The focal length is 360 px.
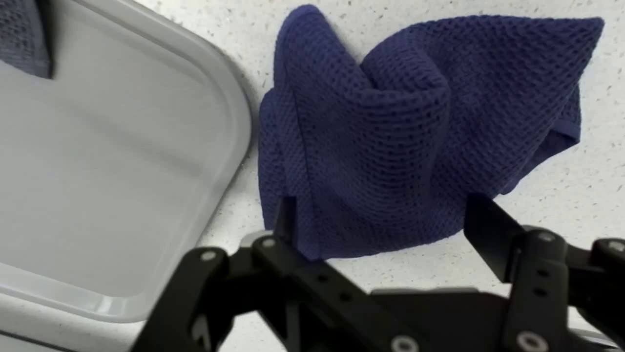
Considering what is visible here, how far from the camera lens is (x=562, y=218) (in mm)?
276

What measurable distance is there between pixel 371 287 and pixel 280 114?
205 mm

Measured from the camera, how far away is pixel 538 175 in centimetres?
25.3

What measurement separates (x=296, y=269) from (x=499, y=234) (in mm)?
86

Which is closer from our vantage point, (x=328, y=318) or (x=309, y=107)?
(x=328, y=318)

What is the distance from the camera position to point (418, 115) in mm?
146

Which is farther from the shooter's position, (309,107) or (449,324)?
(309,107)

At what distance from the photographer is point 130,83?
21.9 cm

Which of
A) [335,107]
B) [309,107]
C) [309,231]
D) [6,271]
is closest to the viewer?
[335,107]

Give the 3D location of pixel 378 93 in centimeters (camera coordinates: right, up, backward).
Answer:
(2.6, 3.3, -14.7)

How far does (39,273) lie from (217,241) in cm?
17.5

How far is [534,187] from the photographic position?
260 millimetres

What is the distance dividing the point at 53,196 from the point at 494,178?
0.307 metres

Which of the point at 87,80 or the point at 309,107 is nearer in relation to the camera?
the point at 309,107

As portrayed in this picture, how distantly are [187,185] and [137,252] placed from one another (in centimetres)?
9.2

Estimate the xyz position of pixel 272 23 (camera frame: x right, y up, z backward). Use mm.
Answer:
(-24, 84, -201)

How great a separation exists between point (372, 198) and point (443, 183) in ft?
0.142

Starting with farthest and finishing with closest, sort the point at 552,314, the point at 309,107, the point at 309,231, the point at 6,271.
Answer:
the point at 6,271 → the point at 309,231 → the point at 309,107 → the point at 552,314

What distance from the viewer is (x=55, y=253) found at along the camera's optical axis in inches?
12.17

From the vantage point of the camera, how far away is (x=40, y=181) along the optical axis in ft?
0.868

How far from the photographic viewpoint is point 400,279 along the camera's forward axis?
0.325 meters

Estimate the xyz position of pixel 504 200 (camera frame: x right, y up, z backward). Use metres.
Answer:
(0.141, -0.021, -0.267)

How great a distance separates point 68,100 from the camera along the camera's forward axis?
0.743ft
